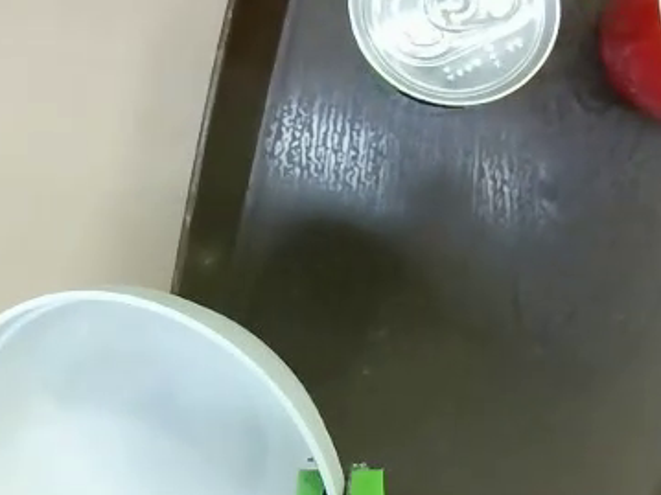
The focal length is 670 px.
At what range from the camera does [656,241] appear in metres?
0.274

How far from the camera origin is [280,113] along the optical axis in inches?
11.04

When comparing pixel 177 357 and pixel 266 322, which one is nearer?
pixel 177 357

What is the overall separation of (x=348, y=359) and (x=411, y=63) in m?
0.170

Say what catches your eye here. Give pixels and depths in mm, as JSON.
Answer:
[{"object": "can", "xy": [452, 6], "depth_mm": 155}, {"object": "bowl", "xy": [122, 457], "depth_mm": 174}, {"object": "tray", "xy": [544, 330], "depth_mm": 288}]

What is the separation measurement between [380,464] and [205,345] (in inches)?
7.01

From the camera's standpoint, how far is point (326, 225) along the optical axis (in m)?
0.288

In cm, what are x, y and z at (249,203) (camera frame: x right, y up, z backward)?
(-3.5, 1.9, -28.9)

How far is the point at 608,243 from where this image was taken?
0.277 meters

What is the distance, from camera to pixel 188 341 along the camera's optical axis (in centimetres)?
16.1

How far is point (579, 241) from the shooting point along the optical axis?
27.8 centimetres

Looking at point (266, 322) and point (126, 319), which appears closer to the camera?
point (126, 319)

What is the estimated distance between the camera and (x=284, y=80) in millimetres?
277

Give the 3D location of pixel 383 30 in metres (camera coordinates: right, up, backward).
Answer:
(0.013, 0.053, -0.158)

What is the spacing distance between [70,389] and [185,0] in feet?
0.597

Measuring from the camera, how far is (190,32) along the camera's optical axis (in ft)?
0.914

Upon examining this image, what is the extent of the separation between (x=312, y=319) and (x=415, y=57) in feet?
0.531
